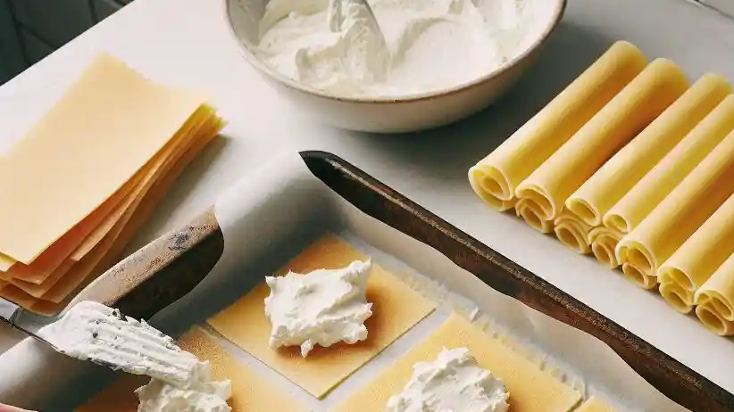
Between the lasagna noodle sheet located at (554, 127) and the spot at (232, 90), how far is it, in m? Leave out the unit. 0.24
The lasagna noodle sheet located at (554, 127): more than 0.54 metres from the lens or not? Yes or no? yes
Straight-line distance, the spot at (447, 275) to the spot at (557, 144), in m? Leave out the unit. 0.11
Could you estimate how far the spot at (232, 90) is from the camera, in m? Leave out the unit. 1.33
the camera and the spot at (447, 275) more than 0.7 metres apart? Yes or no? yes
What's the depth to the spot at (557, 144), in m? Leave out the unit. 1.23
